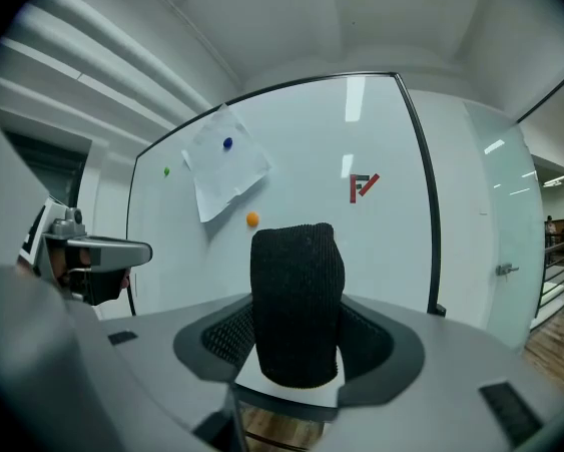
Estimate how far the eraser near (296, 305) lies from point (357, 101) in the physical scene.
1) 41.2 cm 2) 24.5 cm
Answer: 1) 41.2 cm
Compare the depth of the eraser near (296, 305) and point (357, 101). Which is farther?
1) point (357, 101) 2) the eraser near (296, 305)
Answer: 1) point (357, 101)
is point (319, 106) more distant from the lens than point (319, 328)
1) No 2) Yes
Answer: 2) Yes
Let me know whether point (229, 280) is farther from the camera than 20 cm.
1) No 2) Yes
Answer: 2) Yes
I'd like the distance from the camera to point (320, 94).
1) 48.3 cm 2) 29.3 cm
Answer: 2) 29.3 cm
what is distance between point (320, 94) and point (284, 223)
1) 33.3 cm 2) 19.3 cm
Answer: 1) 33.3 cm
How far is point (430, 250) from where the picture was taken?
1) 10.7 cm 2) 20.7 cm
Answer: 2) 20.7 cm
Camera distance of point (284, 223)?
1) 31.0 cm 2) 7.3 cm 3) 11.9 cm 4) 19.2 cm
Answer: 1) 31.0 cm
